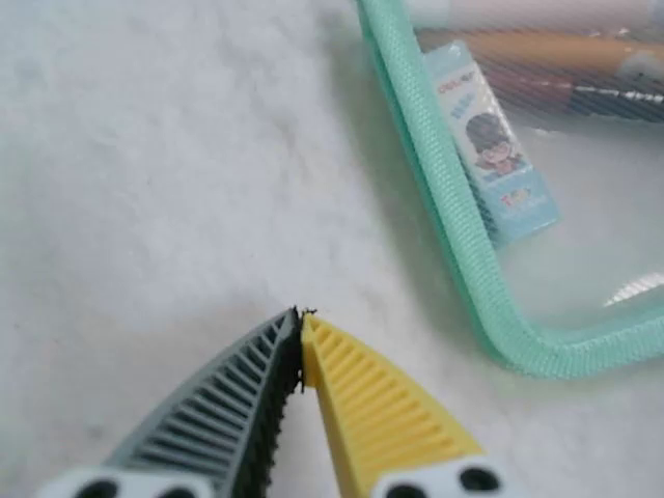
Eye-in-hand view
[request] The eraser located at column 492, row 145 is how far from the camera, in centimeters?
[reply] 15 centimeters
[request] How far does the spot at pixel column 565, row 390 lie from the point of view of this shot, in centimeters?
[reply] 14 centimeters
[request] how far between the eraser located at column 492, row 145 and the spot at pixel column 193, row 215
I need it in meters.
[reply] 0.10 meters
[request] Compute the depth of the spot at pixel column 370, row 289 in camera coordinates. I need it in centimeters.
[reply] 15 centimeters
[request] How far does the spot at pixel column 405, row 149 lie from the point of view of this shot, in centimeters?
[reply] 16 centimeters
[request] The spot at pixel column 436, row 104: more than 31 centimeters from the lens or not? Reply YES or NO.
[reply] NO
